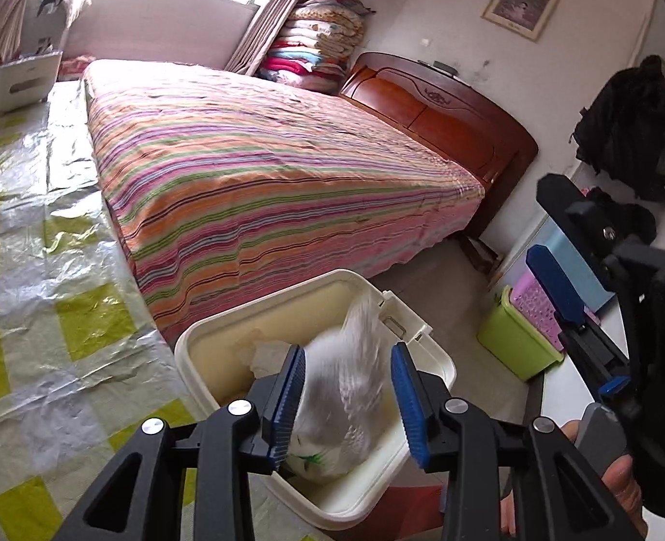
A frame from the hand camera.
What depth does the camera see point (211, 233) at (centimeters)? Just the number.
36.7
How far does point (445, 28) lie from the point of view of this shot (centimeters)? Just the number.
170.8
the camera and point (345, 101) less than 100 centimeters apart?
No.
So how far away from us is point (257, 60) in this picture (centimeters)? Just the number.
221.4
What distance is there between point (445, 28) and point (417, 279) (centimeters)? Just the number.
212.1
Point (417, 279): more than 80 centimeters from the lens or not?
Yes.
